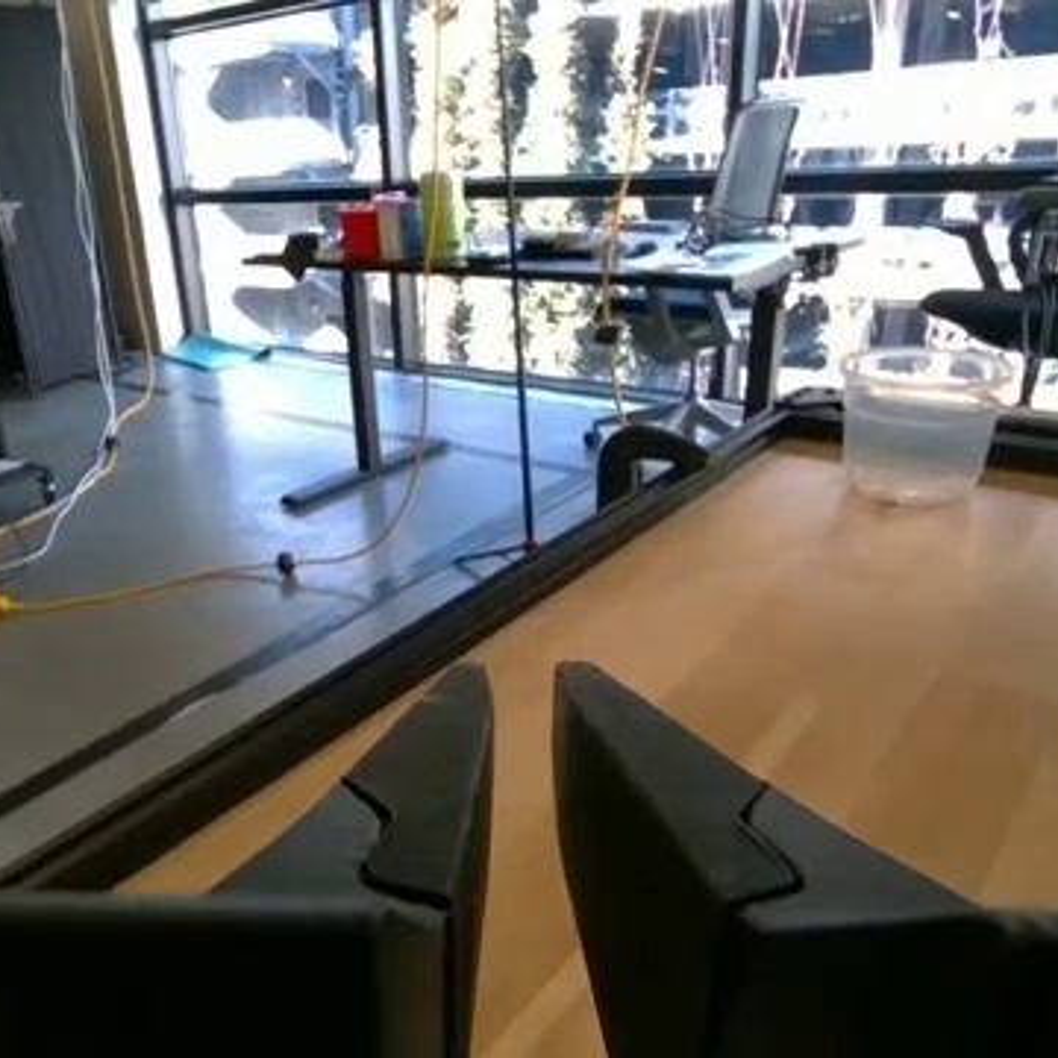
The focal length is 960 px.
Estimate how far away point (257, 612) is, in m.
2.337
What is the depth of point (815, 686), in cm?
44.3
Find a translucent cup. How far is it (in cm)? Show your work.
Position in the image: (918, 392)
Edges: (925, 351), (925, 504)
Size in the image = 504 − 351 = 153 px
True size ≈ 10.3 cm
Depth = focal length × true size ÷ size in the image = 960 × 10.3 ÷ 153 = 64.6 cm
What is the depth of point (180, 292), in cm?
476.0
